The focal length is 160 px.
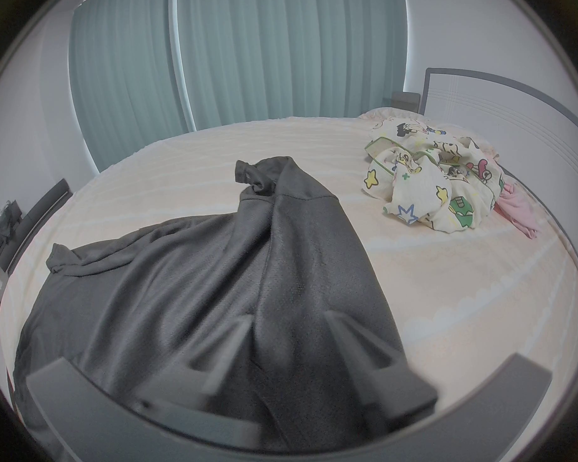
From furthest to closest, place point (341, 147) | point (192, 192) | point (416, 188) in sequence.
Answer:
point (341, 147) → point (192, 192) → point (416, 188)

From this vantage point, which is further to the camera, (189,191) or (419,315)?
(189,191)

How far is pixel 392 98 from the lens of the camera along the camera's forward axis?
978mm

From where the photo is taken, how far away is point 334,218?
163 mm

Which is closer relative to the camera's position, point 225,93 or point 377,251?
point 377,251

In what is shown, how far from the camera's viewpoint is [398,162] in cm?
15.2

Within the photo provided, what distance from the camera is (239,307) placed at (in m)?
0.102

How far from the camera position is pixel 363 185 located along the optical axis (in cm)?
19.5

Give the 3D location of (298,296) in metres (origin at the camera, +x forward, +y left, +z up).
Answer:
(0.111, -0.007, -0.046)

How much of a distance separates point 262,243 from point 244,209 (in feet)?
0.140

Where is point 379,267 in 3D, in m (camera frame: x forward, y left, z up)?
(0.120, -0.073, -0.029)

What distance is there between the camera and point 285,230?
0.480ft

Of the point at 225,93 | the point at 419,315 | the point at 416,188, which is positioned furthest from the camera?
the point at 225,93

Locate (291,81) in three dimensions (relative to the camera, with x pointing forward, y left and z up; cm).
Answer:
(95.7, -2.8, 112.5)

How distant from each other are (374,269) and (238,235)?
0.117 m

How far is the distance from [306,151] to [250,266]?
29.9 cm

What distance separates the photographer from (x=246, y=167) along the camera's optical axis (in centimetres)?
18.0

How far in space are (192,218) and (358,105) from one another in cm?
157.1

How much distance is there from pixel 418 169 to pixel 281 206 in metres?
0.151

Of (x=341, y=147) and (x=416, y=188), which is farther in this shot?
(x=341, y=147)

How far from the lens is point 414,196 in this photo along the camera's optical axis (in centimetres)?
13.2

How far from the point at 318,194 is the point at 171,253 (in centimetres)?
16.6

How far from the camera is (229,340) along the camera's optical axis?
0.075m
